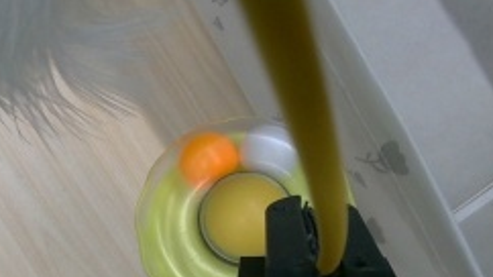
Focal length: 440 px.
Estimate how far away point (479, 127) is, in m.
0.426
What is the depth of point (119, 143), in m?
0.368
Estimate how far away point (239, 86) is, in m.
0.388
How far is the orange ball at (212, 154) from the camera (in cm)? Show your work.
Actual size: about 2.2 cm
Endpoints: (180, 170), (233, 144)
Apparent size = sqrt((233 - 180)^2 + (170 - 144)^2) = 59 px
Distance = focal length * actual size / apparent size = 440 * 2.2 / 59 = 16.4 cm
